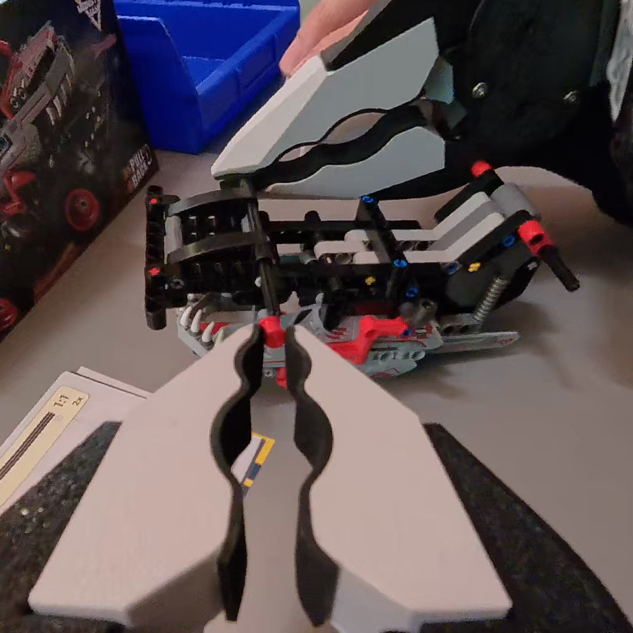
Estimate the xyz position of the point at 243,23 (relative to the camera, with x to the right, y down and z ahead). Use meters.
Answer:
(-0.079, -0.294, 0.544)

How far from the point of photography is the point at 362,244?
0.23m

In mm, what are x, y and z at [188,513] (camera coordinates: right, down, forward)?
(-20, 32, 72)

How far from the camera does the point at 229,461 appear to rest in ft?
0.33

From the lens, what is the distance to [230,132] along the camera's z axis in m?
0.47

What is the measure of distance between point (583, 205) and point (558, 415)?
0.18 metres

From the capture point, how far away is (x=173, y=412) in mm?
95

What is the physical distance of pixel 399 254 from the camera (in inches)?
8.39

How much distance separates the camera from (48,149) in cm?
30.1

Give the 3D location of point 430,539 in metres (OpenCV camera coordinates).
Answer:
(0.017, 0.034, 0.071)

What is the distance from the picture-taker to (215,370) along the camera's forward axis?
110 mm

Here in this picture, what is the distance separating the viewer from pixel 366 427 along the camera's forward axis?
0.10 metres

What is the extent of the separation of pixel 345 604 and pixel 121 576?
32 mm

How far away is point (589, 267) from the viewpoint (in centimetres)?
32.4
